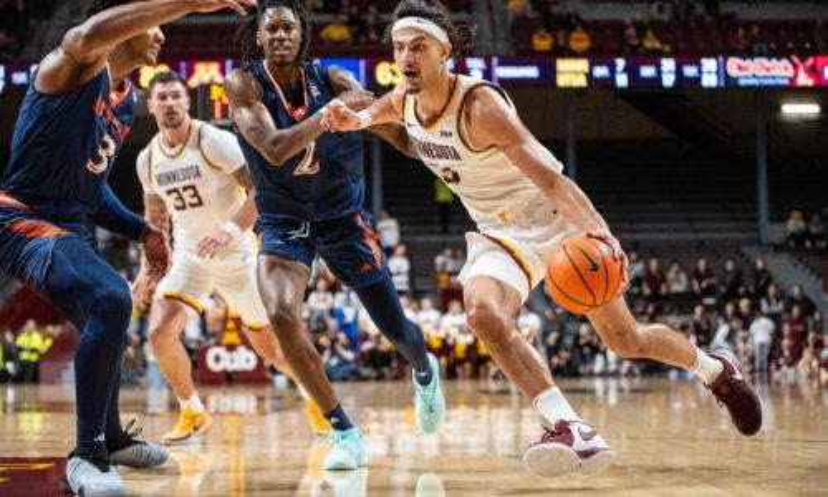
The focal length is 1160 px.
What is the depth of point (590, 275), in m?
4.293
